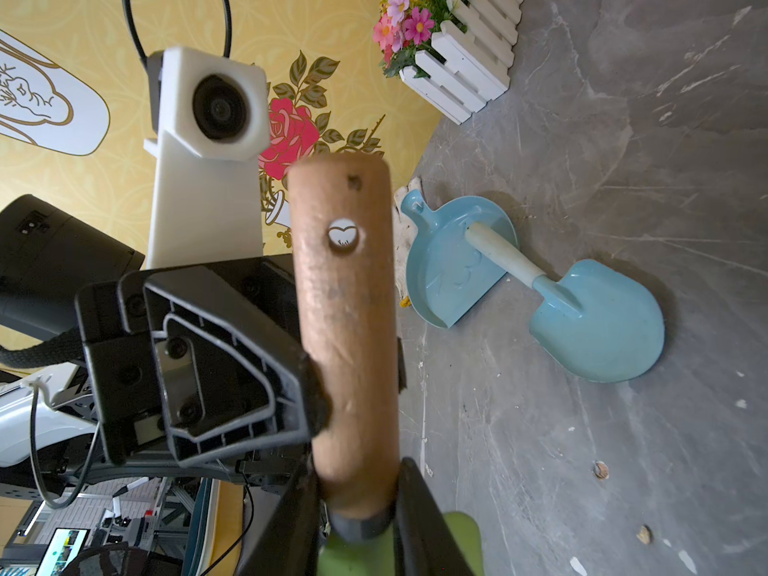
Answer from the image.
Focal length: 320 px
how far left or right do the fingers have to go to be in line with the shovel at x=596, y=322
Probably 184 mm to the right.
How far off is the shovel at x=596, y=322 from whoever took this picture?
246 mm from the camera.
